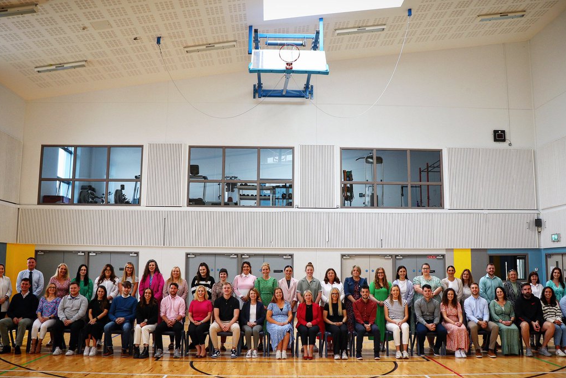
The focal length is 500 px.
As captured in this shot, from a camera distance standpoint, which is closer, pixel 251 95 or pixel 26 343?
pixel 26 343

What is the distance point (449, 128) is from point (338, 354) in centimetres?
853

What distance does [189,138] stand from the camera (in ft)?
46.5

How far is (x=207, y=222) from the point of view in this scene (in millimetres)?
13767

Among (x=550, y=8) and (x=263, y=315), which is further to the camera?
(x=550, y=8)

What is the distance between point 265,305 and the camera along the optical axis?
9.04 meters

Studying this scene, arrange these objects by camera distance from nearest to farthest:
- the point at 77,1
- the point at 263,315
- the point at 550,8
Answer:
the point at 263,315 < the point at 77,1 < the point at 550,8

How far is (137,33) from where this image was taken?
1184cm

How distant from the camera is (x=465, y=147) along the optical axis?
46.8 ft

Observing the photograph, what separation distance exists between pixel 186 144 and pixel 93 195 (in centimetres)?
294

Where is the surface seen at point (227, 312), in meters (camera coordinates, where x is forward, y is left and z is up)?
(8.40, 0.92, -2.07)

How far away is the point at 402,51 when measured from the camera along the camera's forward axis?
1443 centimetres

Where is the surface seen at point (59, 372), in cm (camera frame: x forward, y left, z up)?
(695, 308, -253)

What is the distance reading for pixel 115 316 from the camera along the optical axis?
8361mm

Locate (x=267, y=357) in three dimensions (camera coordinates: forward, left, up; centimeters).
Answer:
(821, 25, -276)

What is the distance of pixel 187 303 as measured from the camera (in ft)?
35.9

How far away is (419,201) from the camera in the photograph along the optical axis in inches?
558

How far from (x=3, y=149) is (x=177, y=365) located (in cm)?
890

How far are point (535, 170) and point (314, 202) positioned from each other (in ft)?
21.1

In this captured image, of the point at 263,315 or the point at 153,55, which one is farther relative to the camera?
the point at 153,55

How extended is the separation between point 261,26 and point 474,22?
5.65 meters

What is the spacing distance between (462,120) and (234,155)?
6.60 metres

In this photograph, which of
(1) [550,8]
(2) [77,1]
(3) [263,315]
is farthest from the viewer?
(1) [550,8]
